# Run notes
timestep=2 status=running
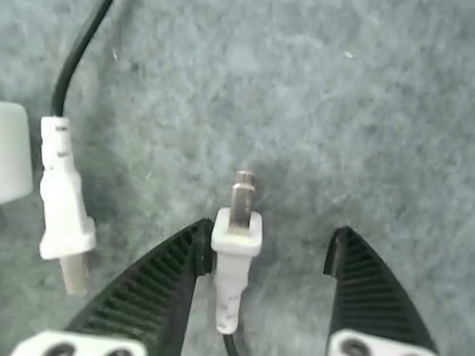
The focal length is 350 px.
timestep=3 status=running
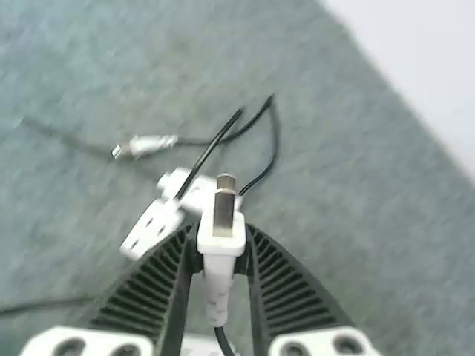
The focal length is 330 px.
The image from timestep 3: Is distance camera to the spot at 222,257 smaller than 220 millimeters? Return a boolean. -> true
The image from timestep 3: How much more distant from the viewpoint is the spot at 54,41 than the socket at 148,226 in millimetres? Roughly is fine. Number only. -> 61
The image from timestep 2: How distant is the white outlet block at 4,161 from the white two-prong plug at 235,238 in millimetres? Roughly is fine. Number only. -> 69
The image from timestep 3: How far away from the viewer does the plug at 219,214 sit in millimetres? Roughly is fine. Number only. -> 114
